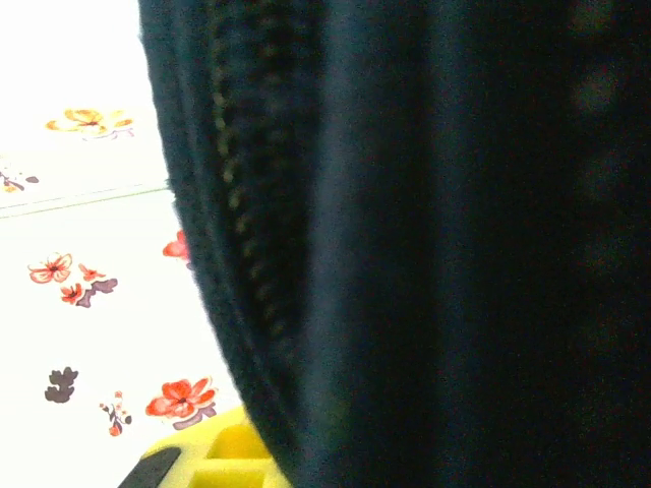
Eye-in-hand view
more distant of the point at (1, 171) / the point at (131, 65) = point at (1, 171)
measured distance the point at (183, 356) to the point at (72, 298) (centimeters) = 21.6
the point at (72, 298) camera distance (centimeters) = 68.2
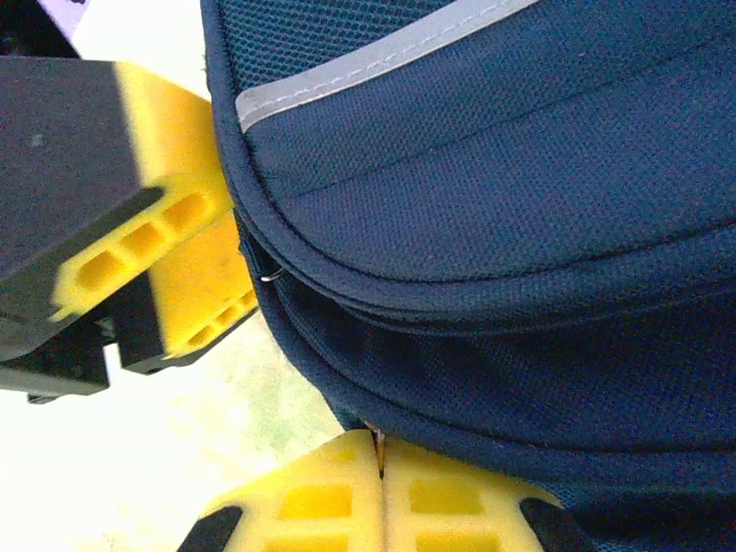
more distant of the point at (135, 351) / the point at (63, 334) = point at (135, 351)
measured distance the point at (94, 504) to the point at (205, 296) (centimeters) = 20.3
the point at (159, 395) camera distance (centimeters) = 26.4
